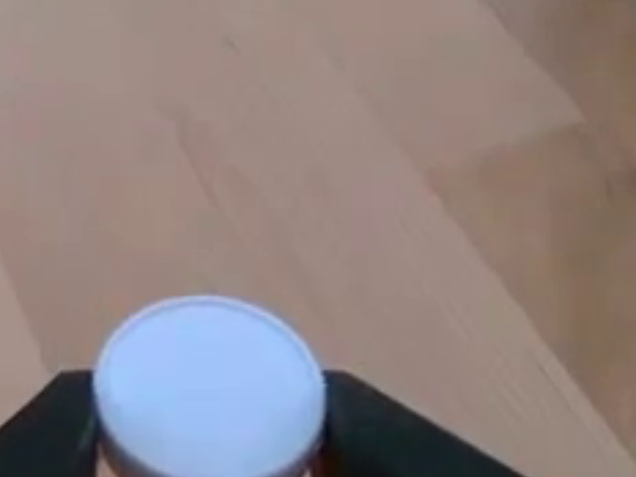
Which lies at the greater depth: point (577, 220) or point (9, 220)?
point (577, 220)
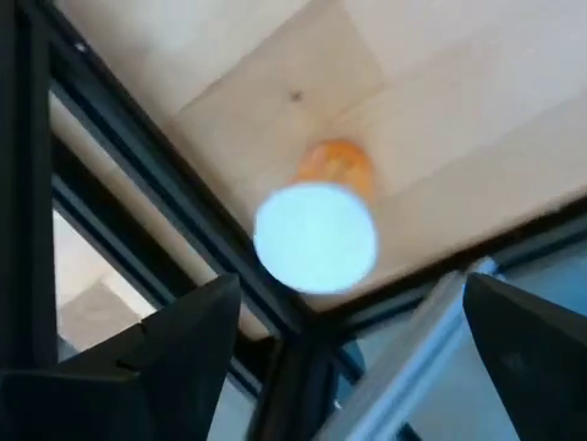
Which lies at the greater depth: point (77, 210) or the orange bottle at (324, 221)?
point (77, 210)
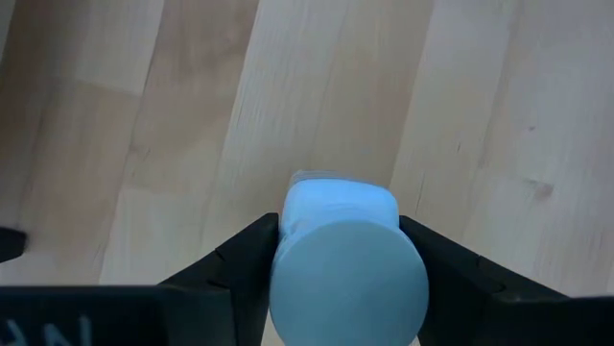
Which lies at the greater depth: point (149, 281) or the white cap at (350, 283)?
point (149, 281)
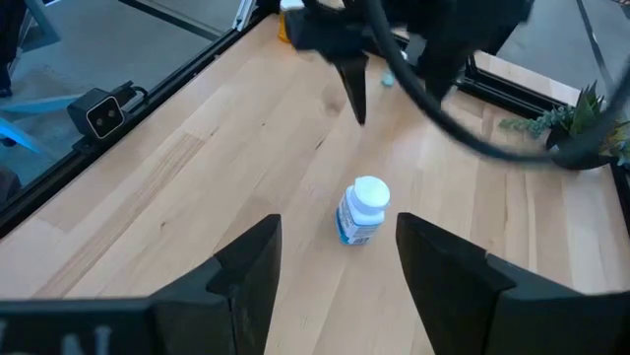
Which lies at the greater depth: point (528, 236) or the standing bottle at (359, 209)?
point (528, 236)
